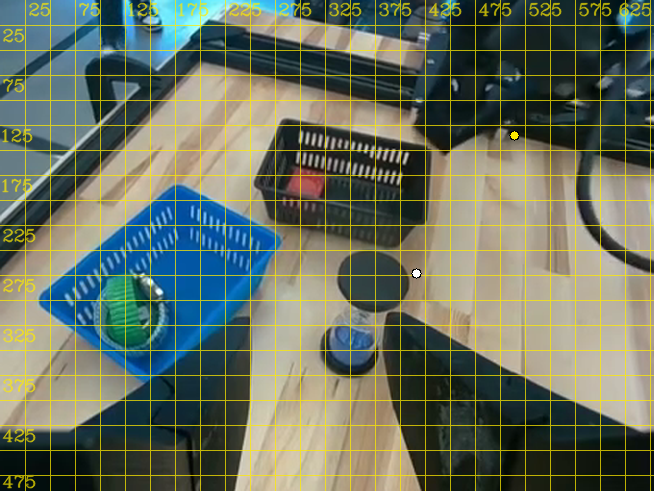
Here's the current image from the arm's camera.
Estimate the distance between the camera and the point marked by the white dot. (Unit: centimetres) 44.2 cm
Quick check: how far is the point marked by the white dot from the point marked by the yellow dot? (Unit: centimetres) 27.9 cm
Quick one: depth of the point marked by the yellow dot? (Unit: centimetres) 61.0 cm
